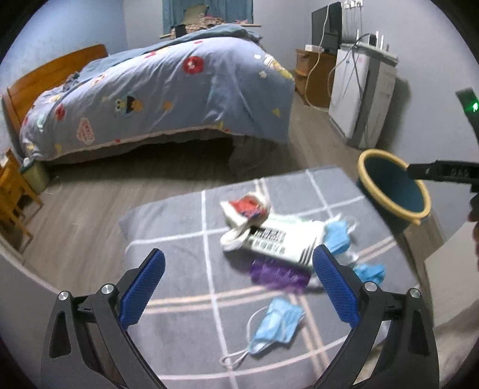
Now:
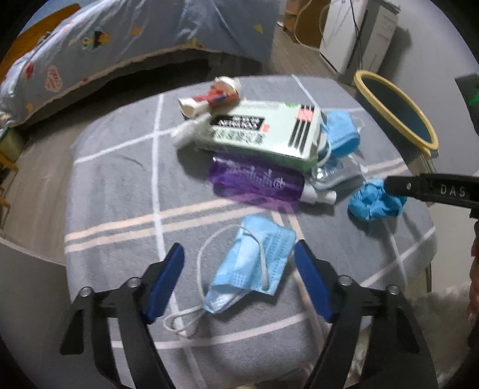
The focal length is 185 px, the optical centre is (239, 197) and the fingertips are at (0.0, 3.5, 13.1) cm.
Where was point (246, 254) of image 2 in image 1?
[274, 321]
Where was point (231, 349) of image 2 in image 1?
[261, 376]
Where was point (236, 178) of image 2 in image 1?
[268, 275]
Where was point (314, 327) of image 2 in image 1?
[313, 363]
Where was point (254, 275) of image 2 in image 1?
[278, 332]
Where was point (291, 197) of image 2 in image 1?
[301, 285]
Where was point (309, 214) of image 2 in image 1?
[313, 294]
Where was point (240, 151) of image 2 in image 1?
[270, 257]
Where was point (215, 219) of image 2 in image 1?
[253, 299]
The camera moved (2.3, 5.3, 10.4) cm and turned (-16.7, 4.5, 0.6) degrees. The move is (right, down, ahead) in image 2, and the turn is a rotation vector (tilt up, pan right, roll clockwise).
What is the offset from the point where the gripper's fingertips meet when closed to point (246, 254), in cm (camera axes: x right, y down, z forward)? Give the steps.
Same point in image 1: (274, 321)
Lens distortion: too large to triangulate
Estimated depth: about 12.7 cm
Right of the camera = (x - centre x) * depth / focal length = (246 - 239) * 12.7 / 185 = 0.5 cm
Down from the camera = (y - centre y) * depth / focal length = (254 - 197) * 12.7 / 185 = 3.9 cm
From the fingertips = (right, down, depth) - fingertips = (0.5, 3.9, 12.7) - (0.0, 3.5, 13.1) = (0.5, 0.4, -0.4) cm
Between the fingers? yes
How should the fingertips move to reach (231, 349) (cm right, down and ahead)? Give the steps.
Same point in image 1: (261, 376)
Lens distortion: too large to triangulate
Estimated depth: about 11.9 cm
Right of the camera: about -0.7 cm
Down from the camera: about 13.1 cm
From the fingertips = (right, down, depth) - fingertips = (-0.7, 13.1, 11.9) - (0.0, 3.5, 13.1) = (-0.7, 9.6, -1.2) cm
Between the fingers? no
